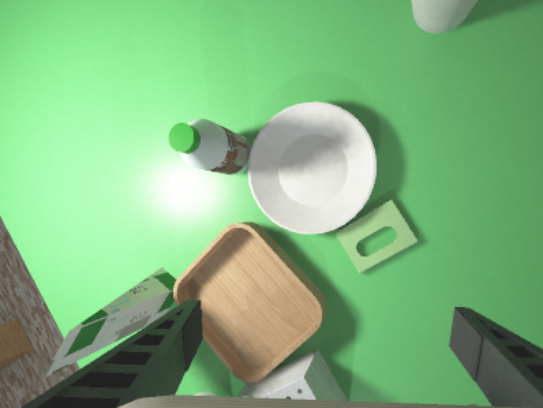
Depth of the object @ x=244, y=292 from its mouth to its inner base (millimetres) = 28 millimetres
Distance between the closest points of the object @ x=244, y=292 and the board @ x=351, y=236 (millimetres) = 56 millimetres
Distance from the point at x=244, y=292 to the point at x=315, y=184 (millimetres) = 176 millimetres
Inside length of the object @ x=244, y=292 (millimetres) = 162 millimetres
